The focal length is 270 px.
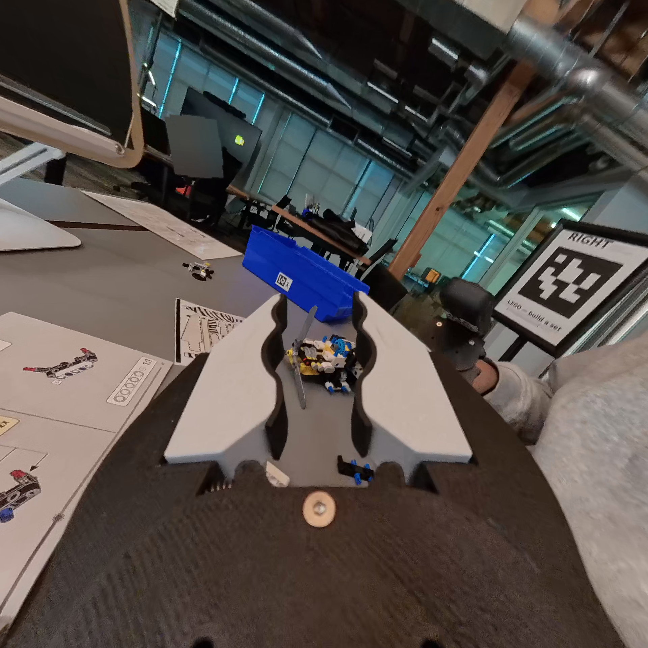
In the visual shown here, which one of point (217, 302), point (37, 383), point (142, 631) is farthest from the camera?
point (217, 302)

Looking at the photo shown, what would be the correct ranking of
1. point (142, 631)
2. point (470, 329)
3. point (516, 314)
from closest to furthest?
point (142, 631) < point (470, 329) < point (516, 314)

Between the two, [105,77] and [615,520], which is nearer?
[615,520]

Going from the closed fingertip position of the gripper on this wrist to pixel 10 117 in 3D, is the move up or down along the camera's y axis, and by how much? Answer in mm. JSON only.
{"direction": "up", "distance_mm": 156}

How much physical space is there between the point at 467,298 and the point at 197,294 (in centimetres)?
37.3

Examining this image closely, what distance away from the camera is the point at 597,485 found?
0.226 m

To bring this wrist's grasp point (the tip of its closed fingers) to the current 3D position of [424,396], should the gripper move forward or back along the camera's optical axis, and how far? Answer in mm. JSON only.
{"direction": "back", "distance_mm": 75}

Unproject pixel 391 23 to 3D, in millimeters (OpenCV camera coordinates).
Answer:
(767, -3425, 3098)

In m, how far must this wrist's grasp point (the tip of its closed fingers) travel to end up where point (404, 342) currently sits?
0.064

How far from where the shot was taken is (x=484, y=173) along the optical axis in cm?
360.6

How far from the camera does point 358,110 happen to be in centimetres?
465.8

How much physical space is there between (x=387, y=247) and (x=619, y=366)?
212.7 cm

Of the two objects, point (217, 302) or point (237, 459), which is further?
point (217, 302)

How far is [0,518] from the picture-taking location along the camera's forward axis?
0.115 m

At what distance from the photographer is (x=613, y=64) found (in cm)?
229.0

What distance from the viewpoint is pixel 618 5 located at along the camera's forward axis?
2068mm

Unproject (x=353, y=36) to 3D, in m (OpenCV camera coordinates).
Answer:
(0.389, -3.791, 3.582)

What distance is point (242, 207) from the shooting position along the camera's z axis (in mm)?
4754

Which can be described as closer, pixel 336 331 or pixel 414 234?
pixel 336 331

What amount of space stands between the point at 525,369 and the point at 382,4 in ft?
13.661

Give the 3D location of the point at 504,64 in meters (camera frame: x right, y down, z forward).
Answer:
(1.574, -2.260, 2.372)

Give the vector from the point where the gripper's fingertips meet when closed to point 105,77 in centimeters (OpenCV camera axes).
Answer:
(-24.4, -26.1, 15.1)

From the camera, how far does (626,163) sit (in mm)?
2161

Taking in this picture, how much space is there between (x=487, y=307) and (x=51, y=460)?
318 millimetres

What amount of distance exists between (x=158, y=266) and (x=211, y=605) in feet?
1.611

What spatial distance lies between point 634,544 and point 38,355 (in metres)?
0.449

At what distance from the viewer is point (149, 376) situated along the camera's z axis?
238 millimetres
